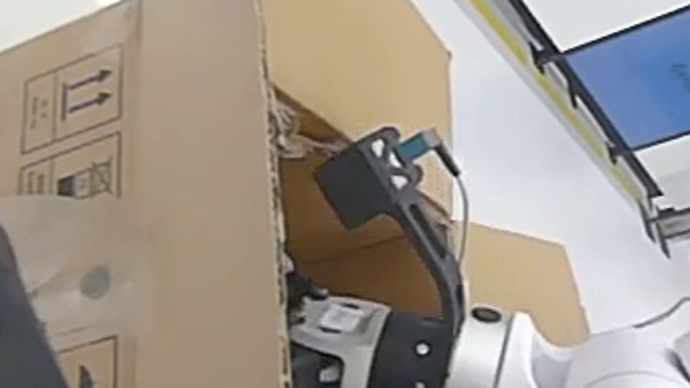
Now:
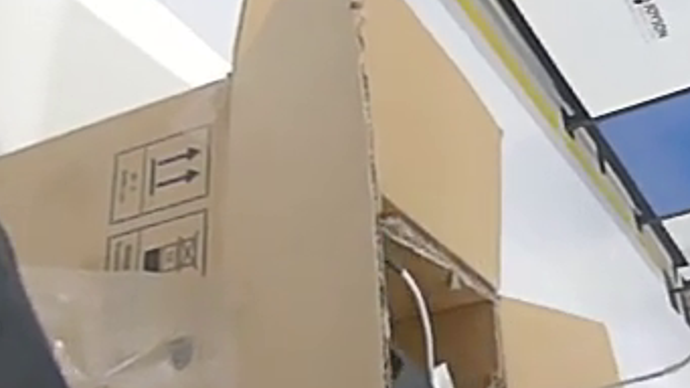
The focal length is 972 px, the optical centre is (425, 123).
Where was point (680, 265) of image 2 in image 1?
[655, 195]
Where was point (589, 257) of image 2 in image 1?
[563, 190]
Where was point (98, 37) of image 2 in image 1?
out of view
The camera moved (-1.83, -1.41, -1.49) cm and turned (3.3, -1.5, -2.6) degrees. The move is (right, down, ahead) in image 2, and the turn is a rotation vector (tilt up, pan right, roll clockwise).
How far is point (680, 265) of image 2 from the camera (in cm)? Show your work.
In image 1: (655, 195)
Lens distortion: small
Without the rotation = (655, 195) rotated by (-3.3, 1.5, 2.6) degrees = (679, 263)
Parallax in y = 263 - 265 = -2 px, too small to triangulate
Estimated depth ≈ 586.0 cm
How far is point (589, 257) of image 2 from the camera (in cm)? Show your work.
In image 1: (563, 190)
Lens distortion: small
Without the rotation = (563, 190) rotated by (-3.3, 1.5, 2.6) degrees = (585, 254)
Parallax in x = 585 - 589 = -4 px, too small to triangulate
Estimated depth ≈ 427.1 cm
